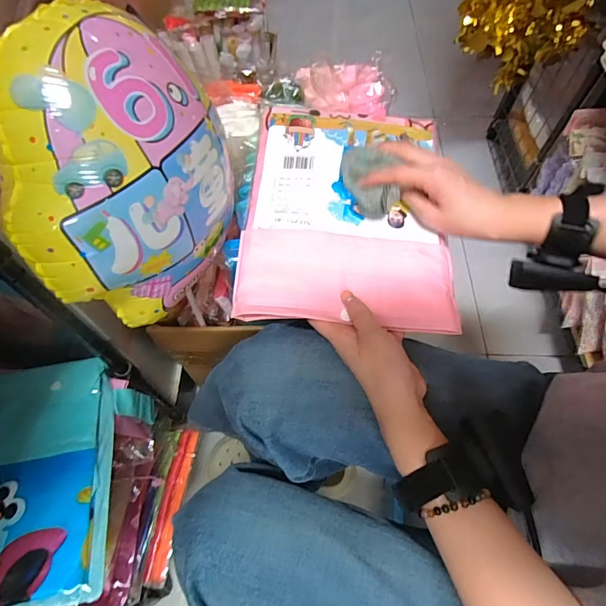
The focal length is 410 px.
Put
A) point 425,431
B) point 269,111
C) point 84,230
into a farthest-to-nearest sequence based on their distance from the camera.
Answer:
point 269,111 → point 425,431 → point 84,230

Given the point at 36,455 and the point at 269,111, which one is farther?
the point at 269,111

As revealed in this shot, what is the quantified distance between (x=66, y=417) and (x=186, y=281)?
0.21 meters

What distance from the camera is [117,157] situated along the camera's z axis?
26.8cm

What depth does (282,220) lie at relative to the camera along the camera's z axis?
1.330 feet

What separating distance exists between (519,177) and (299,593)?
3.605 ft

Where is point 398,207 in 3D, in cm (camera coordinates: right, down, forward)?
(10.1, -10.2, 43.2)

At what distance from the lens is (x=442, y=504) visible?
287 mm

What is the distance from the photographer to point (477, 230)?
15.48 inches

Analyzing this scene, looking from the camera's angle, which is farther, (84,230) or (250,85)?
(250,85)

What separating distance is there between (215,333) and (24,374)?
22.6 centimetres

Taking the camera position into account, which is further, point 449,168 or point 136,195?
point 449,168

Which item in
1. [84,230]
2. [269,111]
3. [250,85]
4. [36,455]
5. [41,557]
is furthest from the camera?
[250,85]

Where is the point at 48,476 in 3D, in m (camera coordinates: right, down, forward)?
(-0.242, 0.164, 0.382)

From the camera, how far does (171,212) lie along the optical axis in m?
0.30

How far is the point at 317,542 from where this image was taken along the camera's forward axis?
1.108ft

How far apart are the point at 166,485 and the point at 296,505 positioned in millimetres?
350

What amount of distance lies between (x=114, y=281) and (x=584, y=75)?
3.410 ft

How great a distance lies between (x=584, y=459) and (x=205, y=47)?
70.1 cm

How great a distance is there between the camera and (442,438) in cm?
31.0

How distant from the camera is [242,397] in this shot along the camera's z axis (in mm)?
361

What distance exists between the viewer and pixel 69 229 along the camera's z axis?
267 millimetres

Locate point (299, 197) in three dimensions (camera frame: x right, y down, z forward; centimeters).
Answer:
(-0.4, -11.0, 41.8)
